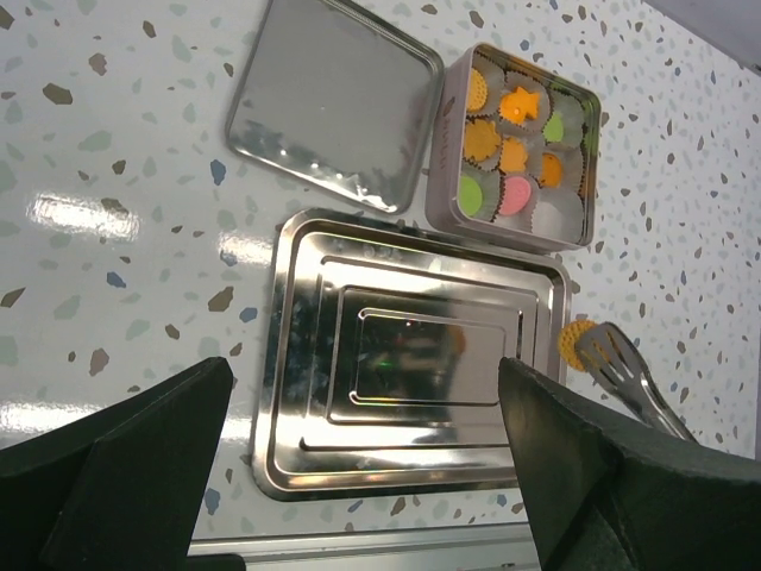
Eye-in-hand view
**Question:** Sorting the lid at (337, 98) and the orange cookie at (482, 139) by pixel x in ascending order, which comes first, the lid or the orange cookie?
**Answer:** the lid

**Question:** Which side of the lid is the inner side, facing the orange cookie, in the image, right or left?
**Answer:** right

